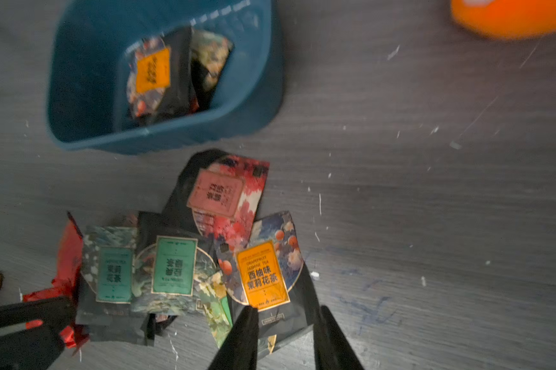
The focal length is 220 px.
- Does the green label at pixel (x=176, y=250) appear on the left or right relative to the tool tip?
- Left.
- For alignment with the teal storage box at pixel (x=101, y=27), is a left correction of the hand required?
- Yes.
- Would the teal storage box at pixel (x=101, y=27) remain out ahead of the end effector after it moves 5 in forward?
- Yes.
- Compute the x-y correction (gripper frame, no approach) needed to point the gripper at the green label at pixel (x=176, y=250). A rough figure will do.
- Left: 4 in, then down: 2 in.
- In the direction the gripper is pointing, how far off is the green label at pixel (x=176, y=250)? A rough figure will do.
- 4 in.
